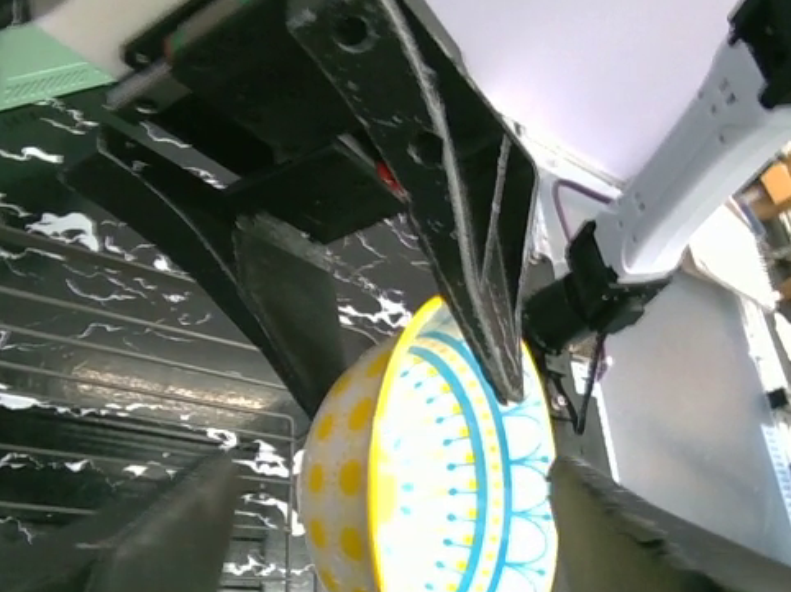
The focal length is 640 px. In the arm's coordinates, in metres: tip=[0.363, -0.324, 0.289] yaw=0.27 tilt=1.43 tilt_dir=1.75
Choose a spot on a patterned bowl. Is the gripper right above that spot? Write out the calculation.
Patterned bowl: pixel (424, 504)
Spot straight below the gripper: (389, 469)
Gap right in the picture ~ 0.047 m
Gap up in the picture ~ 0.018 m (as if seen from straight overhead; perspective puts the point's pixel below the landing spot)
Picture right, in the arm's axes = (cos(yaw), sin(yaw)) = (cos(0.27), sin(0.27)) = (0.964, 0.267)
Picture up, in the arm's axes = (-sin(yaw), cos(yaw)) = (-0.267, 0.964)
Move = gap right * picture right + gap up * picture up = 0.047 * (0.964, 0.267) + 0.018 * (-0.267, 0.964) = (0.041, 0.030) m
New position = tip + move = (0.363, -0.324) + (0.041, 0.030) = (0.404, -0.294) m
Distance to move = sqrt(0.041**2 + 0.030**2) = 0.051 m
Lined up (within 0.02 m)? 0.051 >= 0.02, so no
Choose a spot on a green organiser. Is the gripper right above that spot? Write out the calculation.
Green organiser: pixel (15, 66)
Spot straight below the gripper: (389, 469)
Gap right in the picture ~ -0.152 m
Gap up in the picture ~ 0.319 m
Picture right, in the arm's axes = (cos(yaw), sin(yaw)) = (cos(0.27), sin(0.27)) = (0.964, 0.267)
Picture up, in the arm's axes = (-sin(yaw), cos(yaw)) = (-0.267, 0.964)
Move = gap right * picture right + gap up * picture up = -0.152 * (0.964, 0.267) + 0.319 * (-0.267, 0.964) = (-0.232, 0.267) m
New position = tip + move = (0.363, -0.324) + (-0.232, 0.267) = (0.131, -0.057) m
Distance to move = sqrt((-0.232)**2 + 0.267**2) = 0.354 m
Lined up (within 0.02 m)? 0.354 >= 0.02, so no
